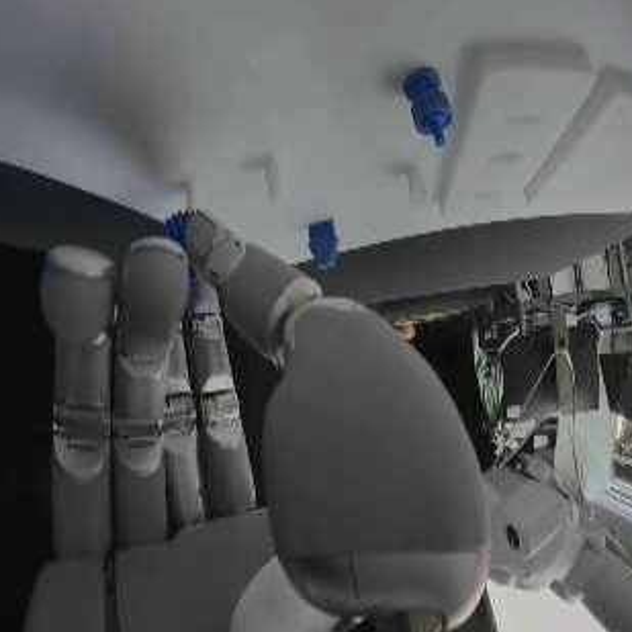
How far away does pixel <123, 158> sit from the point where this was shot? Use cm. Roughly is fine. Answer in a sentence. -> I'd say 9 cm.
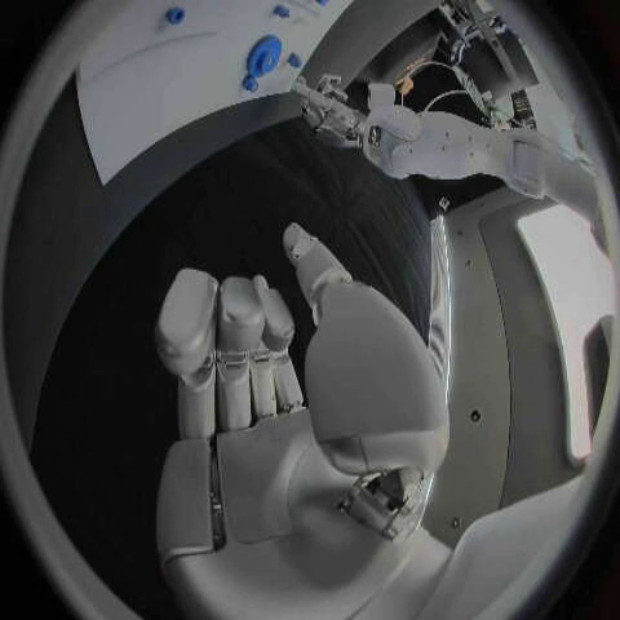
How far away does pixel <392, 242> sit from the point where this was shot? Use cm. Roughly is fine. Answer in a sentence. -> I'd say 133 cm.
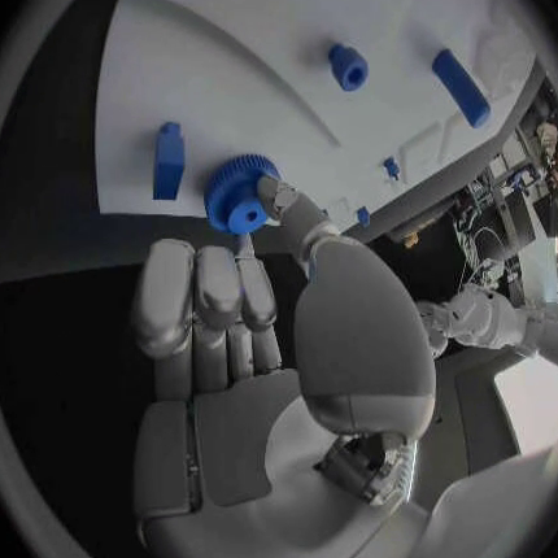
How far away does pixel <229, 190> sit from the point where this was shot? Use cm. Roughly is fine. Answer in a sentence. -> I'd say 11 cm.
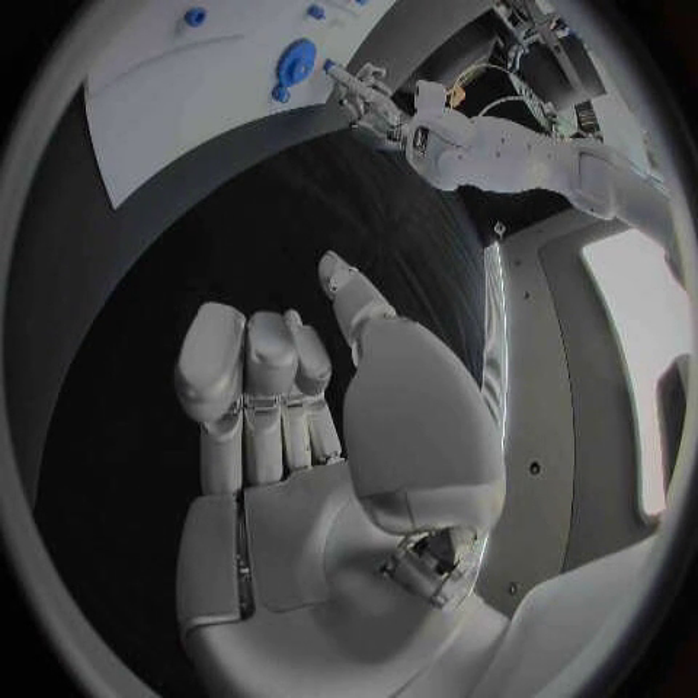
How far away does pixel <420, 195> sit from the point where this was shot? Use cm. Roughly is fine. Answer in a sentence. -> I'd say 134 cm.
